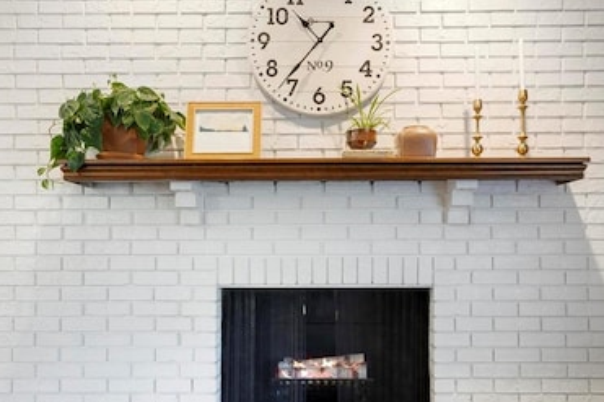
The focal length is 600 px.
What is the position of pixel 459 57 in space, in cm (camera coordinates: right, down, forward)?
(70, -63, 267)

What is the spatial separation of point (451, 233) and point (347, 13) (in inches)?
42.3

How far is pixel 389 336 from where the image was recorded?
273 cm

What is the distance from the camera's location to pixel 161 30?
9.06ft

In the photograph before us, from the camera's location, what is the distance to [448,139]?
2.65m

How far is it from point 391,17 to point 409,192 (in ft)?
2.57

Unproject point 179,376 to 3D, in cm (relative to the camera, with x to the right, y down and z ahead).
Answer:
(-54, 78, 263)

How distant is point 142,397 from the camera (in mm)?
2629

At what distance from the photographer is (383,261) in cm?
262

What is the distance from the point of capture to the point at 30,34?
2.79m

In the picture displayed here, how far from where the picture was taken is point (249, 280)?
2.66m

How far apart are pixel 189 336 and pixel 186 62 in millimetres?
1213

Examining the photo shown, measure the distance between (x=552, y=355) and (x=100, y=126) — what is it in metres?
2.15

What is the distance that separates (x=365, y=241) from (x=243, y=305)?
649mm

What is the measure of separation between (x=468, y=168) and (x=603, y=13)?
101 cm

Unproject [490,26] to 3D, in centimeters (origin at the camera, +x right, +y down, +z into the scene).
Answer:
(84, -77, 268)

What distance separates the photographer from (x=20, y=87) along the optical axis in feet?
9.09

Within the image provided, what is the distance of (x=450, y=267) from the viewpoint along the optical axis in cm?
261
